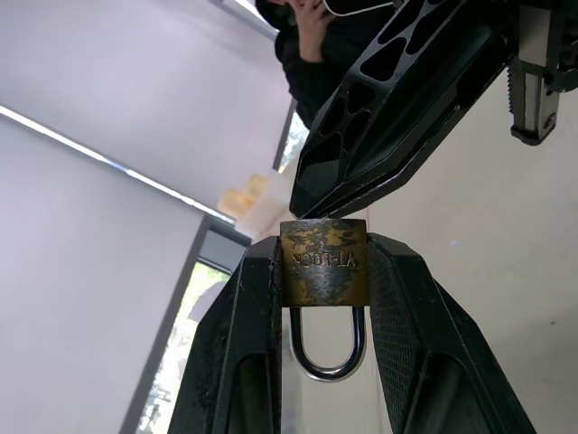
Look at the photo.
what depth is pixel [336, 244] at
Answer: 9.5 cm
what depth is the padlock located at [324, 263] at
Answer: 9.5 cm
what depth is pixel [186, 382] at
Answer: 5.8 cm
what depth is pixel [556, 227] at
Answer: 19.1 cm
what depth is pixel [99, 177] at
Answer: 84.3 cm
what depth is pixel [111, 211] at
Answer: 81.6 cm
